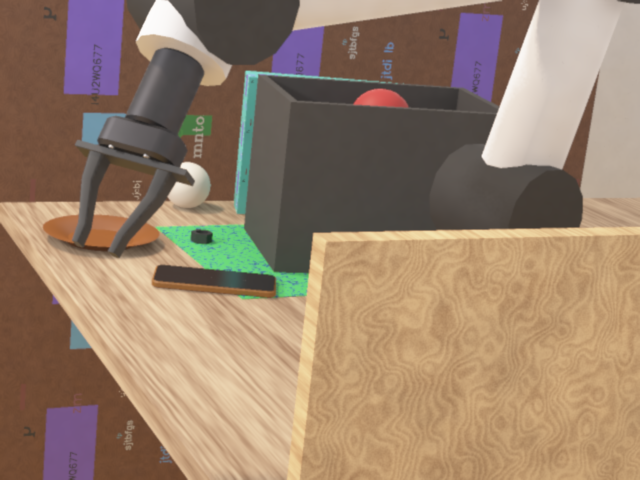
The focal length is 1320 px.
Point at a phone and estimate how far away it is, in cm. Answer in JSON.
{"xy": [214, 281], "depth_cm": 159.3}
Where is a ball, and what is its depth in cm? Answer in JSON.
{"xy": [191, 193], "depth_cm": 191.2}
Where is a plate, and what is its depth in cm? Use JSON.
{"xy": [99, 231], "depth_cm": 176.7}
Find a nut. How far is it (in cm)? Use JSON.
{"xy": [201, 236], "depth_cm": 176.6}
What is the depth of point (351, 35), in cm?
230.3
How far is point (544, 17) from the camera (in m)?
1.352
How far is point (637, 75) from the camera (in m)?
5.439
